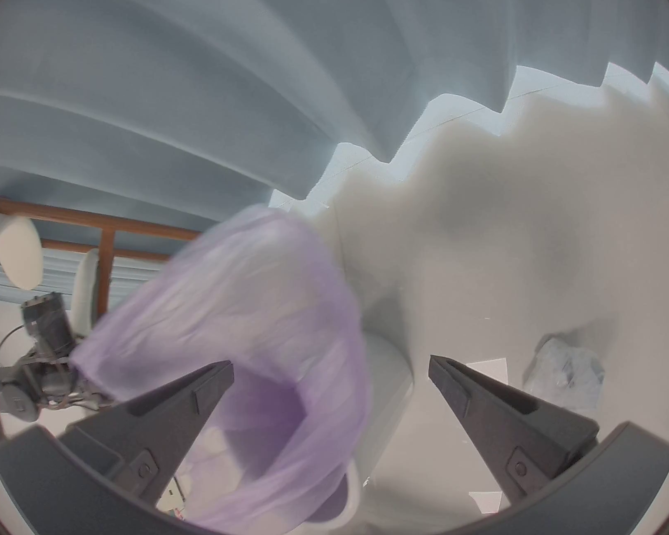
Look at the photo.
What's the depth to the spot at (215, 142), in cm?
I'd say 28.3 cm.

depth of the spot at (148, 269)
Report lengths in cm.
About 71.1 cm from the camera.

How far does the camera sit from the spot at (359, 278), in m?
Close to 0.421 m.

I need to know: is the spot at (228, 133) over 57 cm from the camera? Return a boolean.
False

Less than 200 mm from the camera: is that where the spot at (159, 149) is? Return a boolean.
False

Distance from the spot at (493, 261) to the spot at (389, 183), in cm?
~24.0 cm

